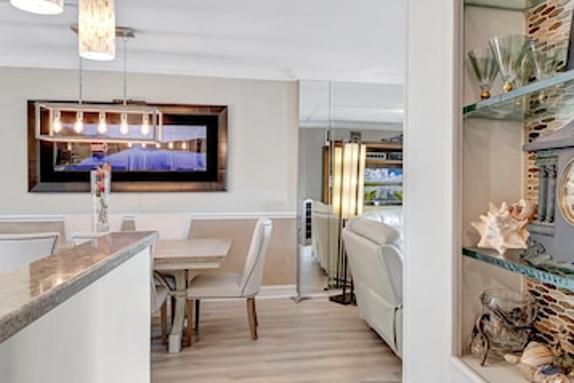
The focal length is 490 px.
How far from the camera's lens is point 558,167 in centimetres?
95

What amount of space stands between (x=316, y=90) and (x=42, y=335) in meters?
4.79

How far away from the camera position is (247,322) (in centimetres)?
448

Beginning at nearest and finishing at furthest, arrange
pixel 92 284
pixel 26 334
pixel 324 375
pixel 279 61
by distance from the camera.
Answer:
pixel 26 334
pixel 92 284
pixel 324 375
pixel 279 61

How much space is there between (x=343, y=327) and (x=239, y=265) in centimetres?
161

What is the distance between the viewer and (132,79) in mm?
5405

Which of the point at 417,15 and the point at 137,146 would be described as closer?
the point at 417,15

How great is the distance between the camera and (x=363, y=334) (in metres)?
4.06

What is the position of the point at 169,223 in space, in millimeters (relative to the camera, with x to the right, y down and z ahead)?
(-1080, 311, 4979)

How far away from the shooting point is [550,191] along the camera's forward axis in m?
1.00

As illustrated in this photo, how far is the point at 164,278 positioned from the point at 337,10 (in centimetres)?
244

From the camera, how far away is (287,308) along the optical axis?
4990 mm

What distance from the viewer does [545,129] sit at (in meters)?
1.16

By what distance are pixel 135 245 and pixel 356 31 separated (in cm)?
276

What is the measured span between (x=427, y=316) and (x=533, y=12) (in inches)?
35.5

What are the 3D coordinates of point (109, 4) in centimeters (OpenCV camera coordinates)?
(-72, -79, 226)

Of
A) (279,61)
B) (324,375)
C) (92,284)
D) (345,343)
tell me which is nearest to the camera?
(92,284)

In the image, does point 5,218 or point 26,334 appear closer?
point 26,334

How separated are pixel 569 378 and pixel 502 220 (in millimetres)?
385

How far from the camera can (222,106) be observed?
17.9 ft

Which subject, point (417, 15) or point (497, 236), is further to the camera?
point (417, 15)

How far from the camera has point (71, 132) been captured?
195 inches

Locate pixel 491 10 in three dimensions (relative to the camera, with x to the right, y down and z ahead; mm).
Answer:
(552, -489, 1257)
